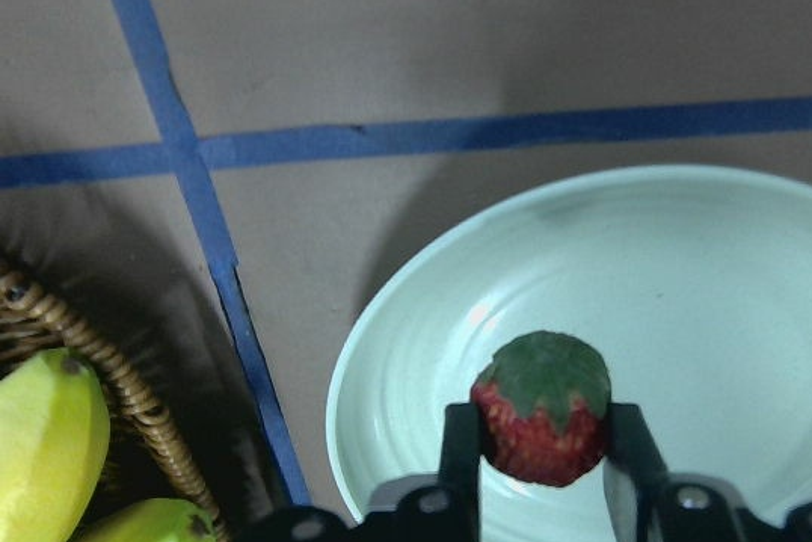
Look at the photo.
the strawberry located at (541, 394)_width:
2.8 centimetres
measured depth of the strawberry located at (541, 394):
14.4 centimetres
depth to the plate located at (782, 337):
21.8 centimetres
